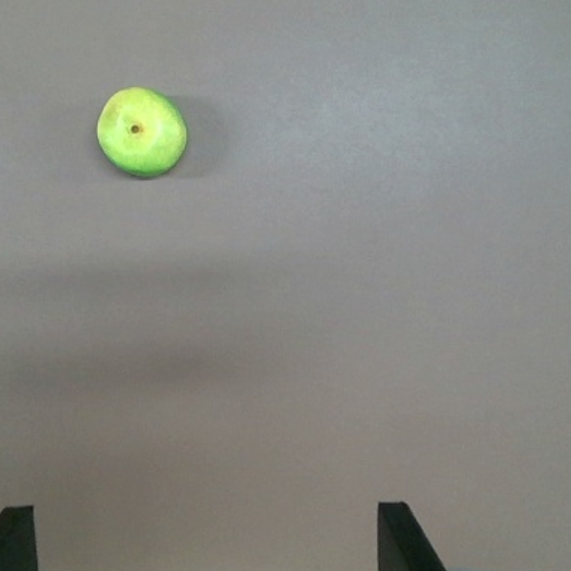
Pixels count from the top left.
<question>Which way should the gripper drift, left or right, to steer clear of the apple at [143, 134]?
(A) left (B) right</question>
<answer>(B) right</answer>
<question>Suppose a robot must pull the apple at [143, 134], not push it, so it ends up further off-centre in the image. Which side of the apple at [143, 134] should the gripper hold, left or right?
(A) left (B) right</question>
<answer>(A) left</answer>
